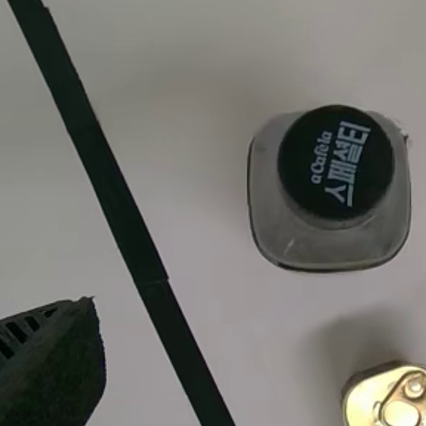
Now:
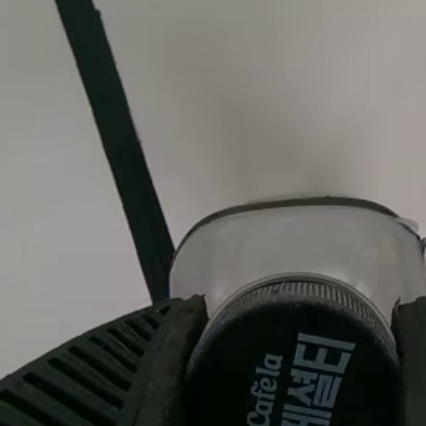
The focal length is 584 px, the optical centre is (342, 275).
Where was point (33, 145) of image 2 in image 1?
[2, 127]
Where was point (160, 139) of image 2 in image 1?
[113, 110]
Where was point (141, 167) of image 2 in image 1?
[98, 135]
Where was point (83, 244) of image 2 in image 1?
[54, 207]
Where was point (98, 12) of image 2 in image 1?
[47, 9]
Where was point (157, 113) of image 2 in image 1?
[108, 88]
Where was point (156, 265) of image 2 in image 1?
[120, 217]
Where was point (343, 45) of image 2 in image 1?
[259, 17]
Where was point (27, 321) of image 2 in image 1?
[8, 281]
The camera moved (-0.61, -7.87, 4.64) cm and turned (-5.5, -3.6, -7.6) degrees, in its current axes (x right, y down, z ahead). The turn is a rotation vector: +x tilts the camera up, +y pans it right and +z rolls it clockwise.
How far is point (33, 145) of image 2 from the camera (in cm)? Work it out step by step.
Same point in image 1: (2, 127)
Lens distortion: too large to triangulate
Depth by eye ≈ 29.8 cm
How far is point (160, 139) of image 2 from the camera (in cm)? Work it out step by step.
Same point in image 1: (113, 110)
Lens distortion: small
Without the rotation = (113, 110) rotated by (5.5, 3.6, 7.6) degrees = (175, 25)
Disparity in y = 25 - 139 = -114 px
Pixels from centre = 25 - 275 = -250 px
Depth = (focal length · move down - pixels from centre · move ahead) / disparity = (584 · (-7.87) - (-250) · 4.64) / (-114) = (-4596.08 - (-1160)) / (-114) = -3436.08 / (-114) = 30.1 cm
